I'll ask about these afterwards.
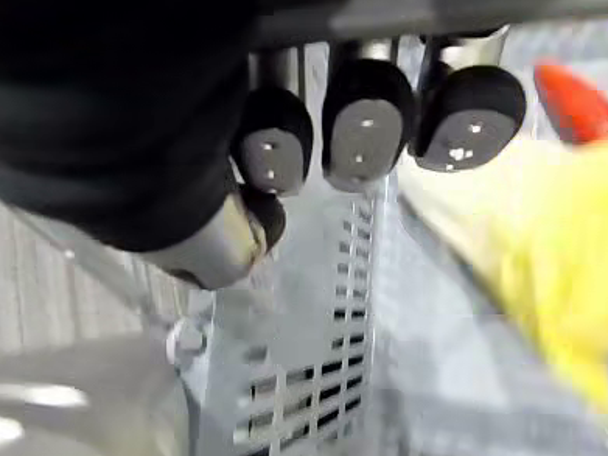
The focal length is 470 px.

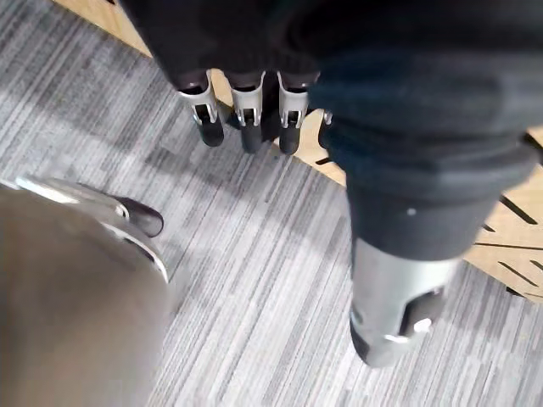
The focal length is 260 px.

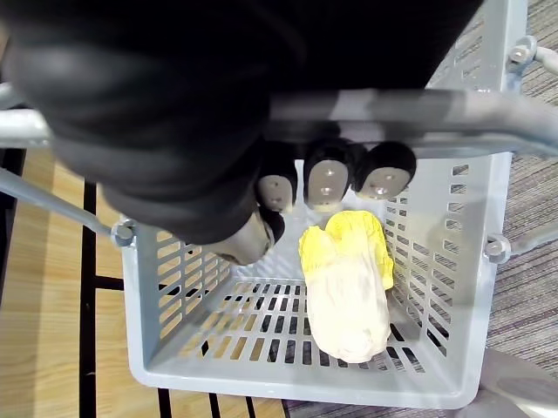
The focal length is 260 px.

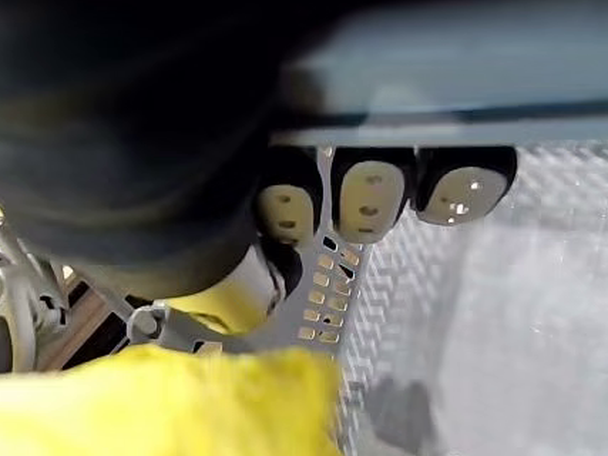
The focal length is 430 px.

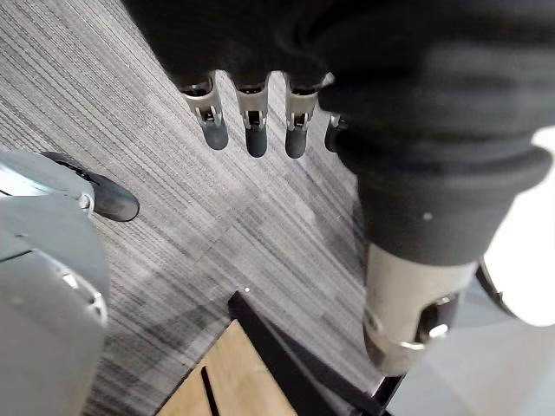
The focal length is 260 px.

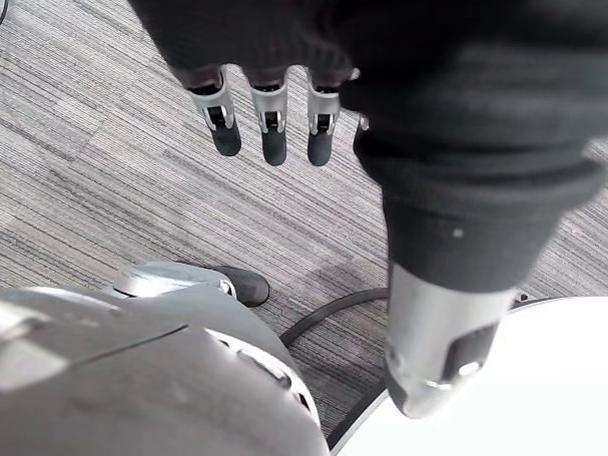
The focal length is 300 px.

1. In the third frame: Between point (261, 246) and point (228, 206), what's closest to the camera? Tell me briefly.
Going with point (228, 206).
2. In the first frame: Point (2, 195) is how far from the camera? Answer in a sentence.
I'd say 64 millimeters.
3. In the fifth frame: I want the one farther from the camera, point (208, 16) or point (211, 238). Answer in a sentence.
Point (211, 238) is further.
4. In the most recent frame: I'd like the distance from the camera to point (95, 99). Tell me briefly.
Somewhere near 620 millimeters.
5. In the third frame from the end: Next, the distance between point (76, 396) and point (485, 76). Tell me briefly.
roughly 111 millimeters
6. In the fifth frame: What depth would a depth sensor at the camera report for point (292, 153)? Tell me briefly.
About 201 millimeters from the camera.
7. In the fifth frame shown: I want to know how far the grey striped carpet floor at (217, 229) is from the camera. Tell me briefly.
About 682 millimeters.
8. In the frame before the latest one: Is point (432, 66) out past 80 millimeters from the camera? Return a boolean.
False
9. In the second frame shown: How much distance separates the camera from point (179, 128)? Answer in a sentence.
That's 557 millimeters.
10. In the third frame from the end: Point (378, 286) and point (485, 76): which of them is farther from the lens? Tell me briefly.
Looks like point (378, 286).
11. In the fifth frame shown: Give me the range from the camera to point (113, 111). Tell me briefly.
Depth: 555 millimeters.
